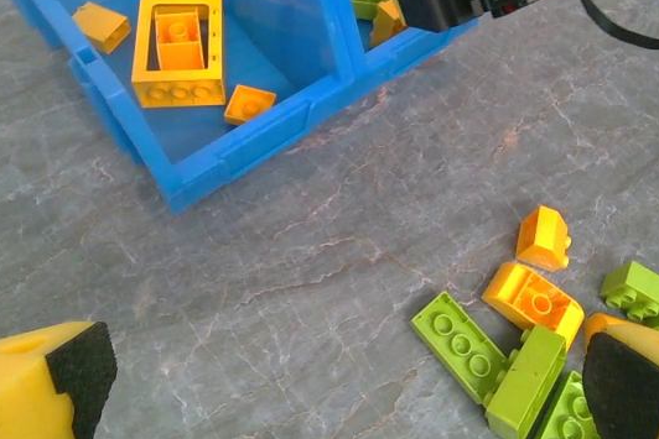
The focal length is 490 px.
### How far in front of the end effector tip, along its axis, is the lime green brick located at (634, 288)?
7.3 in

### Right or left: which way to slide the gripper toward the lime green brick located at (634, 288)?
right

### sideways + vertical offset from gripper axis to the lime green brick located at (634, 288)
right by 7.5 in, down by 5.6 in

